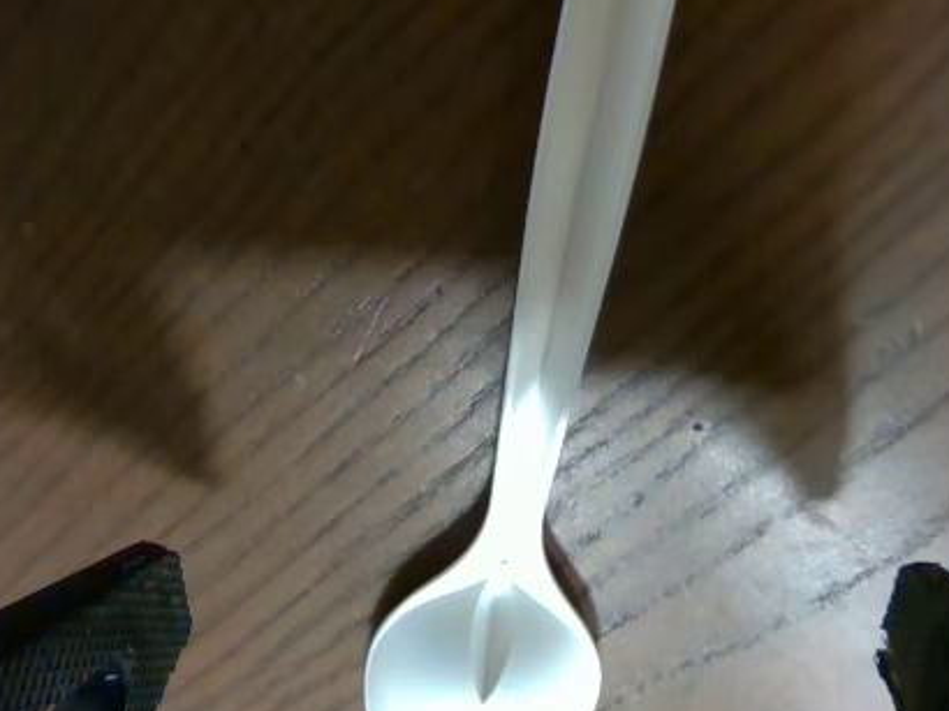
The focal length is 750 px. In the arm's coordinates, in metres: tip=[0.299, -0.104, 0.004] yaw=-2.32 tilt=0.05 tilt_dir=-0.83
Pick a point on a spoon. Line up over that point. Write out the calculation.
Spoon: pixel (482, 658)
Where the gripper would land: (529, 538)
Offset right in the image ≈ -0.008 m
Offset up in the image ≈ -0.024 m
Image right, in the arm's axes = (cos(yaw), sin(yaw)) = (cos(-2.32), sin(-2.32)) = (-0.681, -0.732)
Image up, in the arm's axes = (-sin(yaw), cos(yaw)) = (0.732, -0.681)
Move = offset right * image right + offset up * image up = -0.008 * (-0.681, -0.732) + (-0.024) * (0.732, -0.681) = (-0.012, 0.022) m
Target = tip + move = (0.299, -0.104) + (-0.012, 0.022) = (0.287, -0.082) m
Length of the move = sqrt((-0.012)^2 + 0.022^2) = 0.025 m
Lined up to begin with (within 0.02 m)? 0.025 >= 0.02, so no
